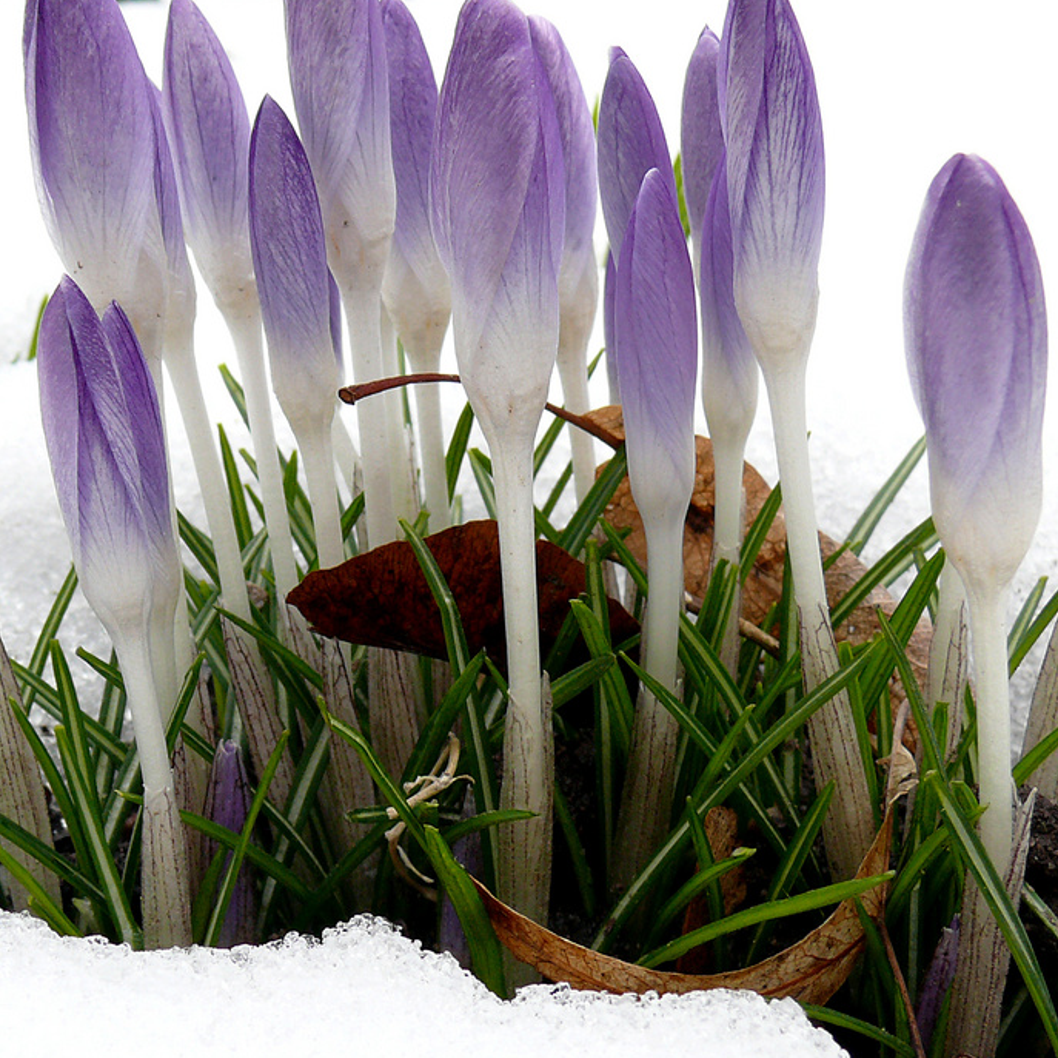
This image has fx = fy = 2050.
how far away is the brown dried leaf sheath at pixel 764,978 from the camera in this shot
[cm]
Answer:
22.7 cm
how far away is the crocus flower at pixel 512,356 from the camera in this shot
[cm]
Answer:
21.4 cm
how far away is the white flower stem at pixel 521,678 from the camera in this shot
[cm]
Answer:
22.8 cm
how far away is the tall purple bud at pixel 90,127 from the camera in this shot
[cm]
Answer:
21.5 cm
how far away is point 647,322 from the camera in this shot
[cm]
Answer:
21.6 cm
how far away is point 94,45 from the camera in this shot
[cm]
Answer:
21.1 cm
